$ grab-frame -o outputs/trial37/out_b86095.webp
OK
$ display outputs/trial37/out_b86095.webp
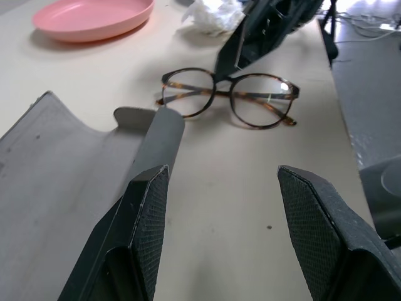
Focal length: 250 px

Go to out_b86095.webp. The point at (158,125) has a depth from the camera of seventeen centimetres.
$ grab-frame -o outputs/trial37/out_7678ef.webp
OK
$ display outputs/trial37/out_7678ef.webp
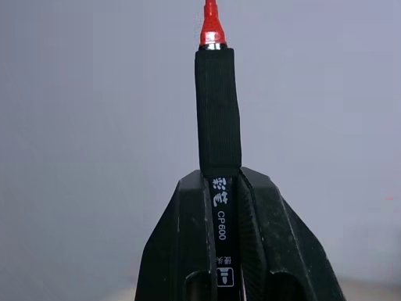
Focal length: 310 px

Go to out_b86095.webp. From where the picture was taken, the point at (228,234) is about fourteen centimetres away.
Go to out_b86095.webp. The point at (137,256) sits six centimetres from the camera.
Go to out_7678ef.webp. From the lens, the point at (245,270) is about seven centimetres away.
